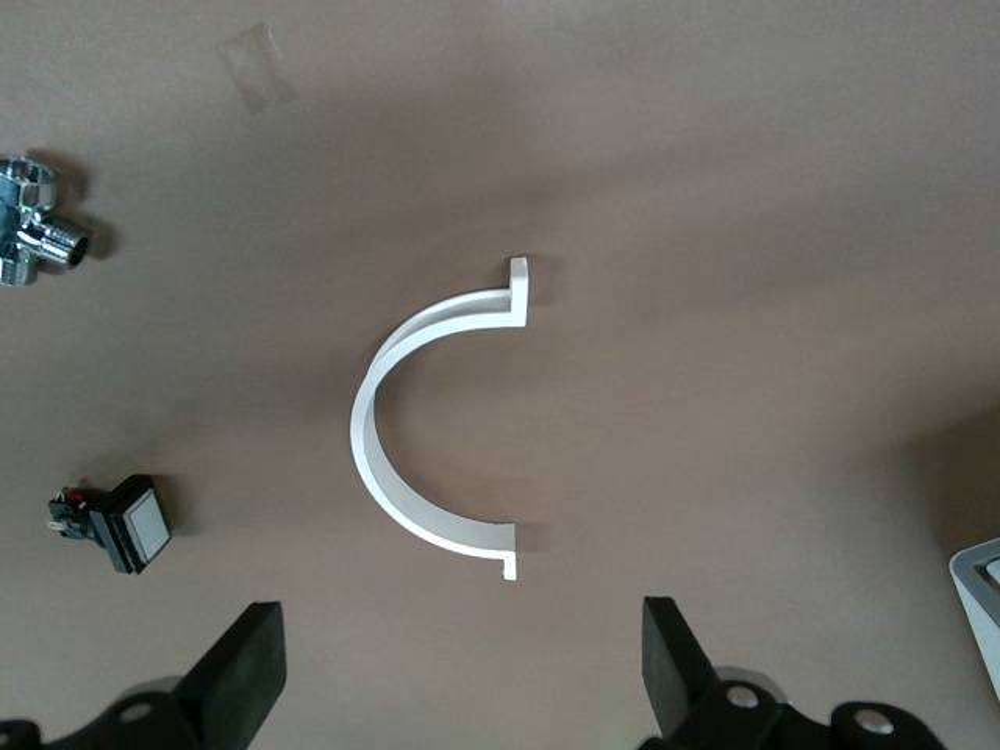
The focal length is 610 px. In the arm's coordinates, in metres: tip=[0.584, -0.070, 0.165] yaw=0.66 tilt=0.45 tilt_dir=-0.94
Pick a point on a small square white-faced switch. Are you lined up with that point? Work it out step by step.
Small square white-faced switch: pixel (121, 522)
Spot straight below the gripper: (487, 332)
Gap right in the picture ~ -0.211 m
Gap up in the picture ~ -0.102 m
Picture right, in the arm's axes = (cos(yaw), sin(yaw)) = (cos(0.66), sin(0.66)) = (0.790, 0.613)
Picture up, in the arm's axes = (-sin(yaw), cos(yaw)) = (-0.613, 0.790)
Move = gap right * picture right + gap up * picture up = -0.211 * (0.790, 0.613) + (-0.102) * (-0.613, 0.790) = (-0.104, -0.210) m
Target = tip + move = (0.584, -0.070) + (-0.104, -0.210) = (0.480, -0.280) m
Length of the move = sqrt((-0.104)**2 + (-0.210)**2) = 0.234 m
Lined up (within 0.02 m)? 0.234 >= 0.02, so no
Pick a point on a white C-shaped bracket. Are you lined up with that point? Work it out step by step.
White C-shaped bracket: pixel (385, 477)
Spot straight below the gripper: (487, 332)
Gap right in the picture ~ -0.061 m
Gap up in the picture ~ -0.085 m
Picture right, in the arm's axes = (cos(yaw), sin(yaw)) = (cos(0.66), sin(0.66)) = (0.790, 0.613)
Picture up, in the arm's axes = (-sin(yaw), cos(yaw)) = (-0.613, 0.790)
Move = gap right * picture right + gap up * picture up = -0.061 * (0.790, 0.613) + (-0.085) * (-0.613, 0.790) = (0.004, -0.105) m
Target = tip + move = (0.584, -0.070) + (0.004, -0.105) = (0.588, -0.175) m
Length of the move = sqrt(0.004**2 + (-0.105)**2) = 0.105 m
Lined up (within 0.02 m)? 0.105 >= 0.02, so no
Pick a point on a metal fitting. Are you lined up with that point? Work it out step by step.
Metal fitting: pixel (39, 233)
Spot straight below the gripper: (487, 332)
Gap right in the picture ~ -0.201 m
Gap up in the picture ~ 0.060 m
Picture right, in the arm's axes = (cos(yaw), sin(yaw)) = (cos(0.66), sin(0.66)) = (0.790, 0.613)
Picture up, in the arm's axes = (-sin(yaw), cos(yaw)) = (-0.613, 0.790)
Move = gap right * picture right + gap up * picture up = -0.201 * (0.790, 0.613) + 0.060 * (-0.613, 0.790) = (-0.196, -0.076) m
Target = tip + move = (0.584, -0.070) + (-0.196, -0.076) = (0.388, -0.146) m
Length of the move = sqrt((-0.196)**2 + (-0.076)**2) = 0.210 m
Lined up (within 0.02 m)? 0.210 >= 0.02, so no
